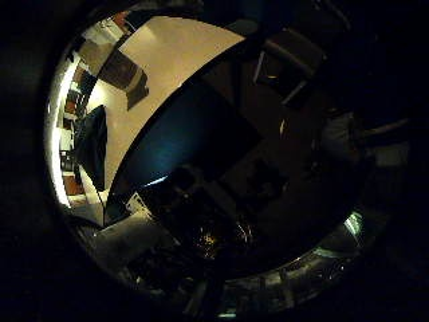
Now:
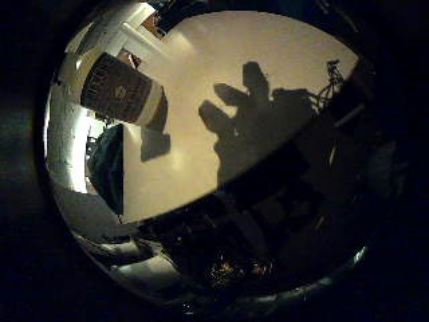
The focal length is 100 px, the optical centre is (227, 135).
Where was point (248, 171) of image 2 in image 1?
[179, 87]
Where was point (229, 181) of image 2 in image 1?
[172, 92]
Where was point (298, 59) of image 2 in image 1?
[202, 49]
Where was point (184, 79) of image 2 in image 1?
[155, 63]
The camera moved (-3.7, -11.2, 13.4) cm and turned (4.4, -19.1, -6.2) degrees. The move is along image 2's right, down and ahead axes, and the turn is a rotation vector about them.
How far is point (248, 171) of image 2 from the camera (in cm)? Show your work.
In image 1: (179, 87)
Lens distortion: too large to triangulate
Estimated depth ≈ 6.7 cm
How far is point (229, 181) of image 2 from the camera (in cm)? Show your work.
In image 1: (172, 92)
Lens distortion: too large to triangulate
Estimated depth ≈ 7.0 cm
